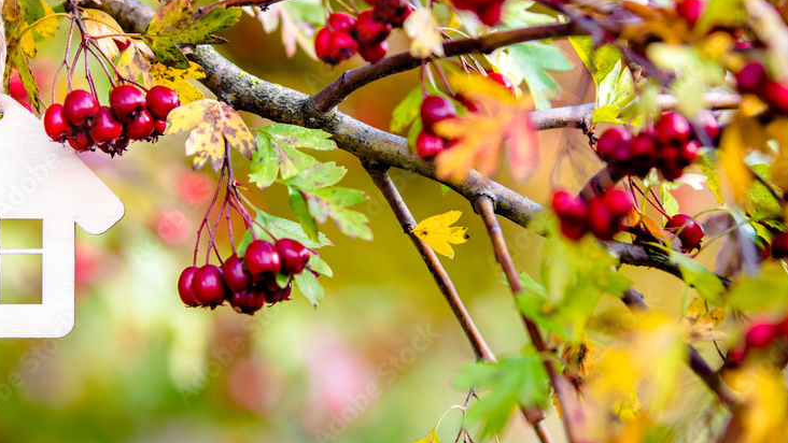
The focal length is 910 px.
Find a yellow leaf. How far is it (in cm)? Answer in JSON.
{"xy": [488, 132], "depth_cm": 22.3}
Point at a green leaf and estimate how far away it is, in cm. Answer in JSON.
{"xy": [184, 29], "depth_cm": 27.9}
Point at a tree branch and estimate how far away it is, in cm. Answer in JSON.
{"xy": [463, 315], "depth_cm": 28.5}
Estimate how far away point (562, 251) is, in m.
0.231
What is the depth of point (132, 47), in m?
0.289
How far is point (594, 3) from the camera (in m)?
0.233
